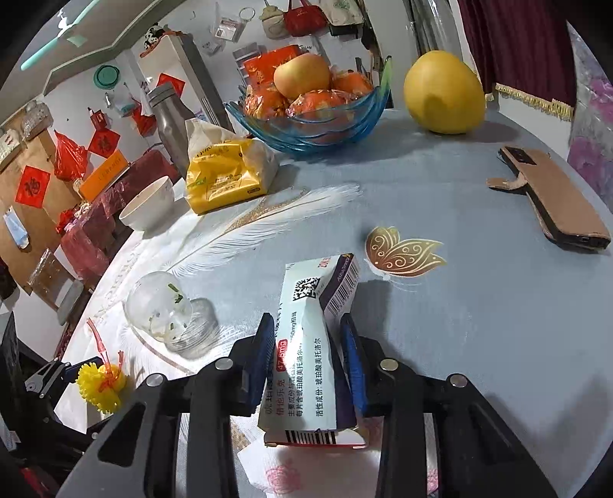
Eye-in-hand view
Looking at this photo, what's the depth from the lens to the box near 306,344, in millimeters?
91
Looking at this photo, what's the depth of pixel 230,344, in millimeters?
152
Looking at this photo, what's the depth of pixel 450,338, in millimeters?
110
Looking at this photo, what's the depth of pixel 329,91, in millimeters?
246
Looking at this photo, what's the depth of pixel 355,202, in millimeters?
216
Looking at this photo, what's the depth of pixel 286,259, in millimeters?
192
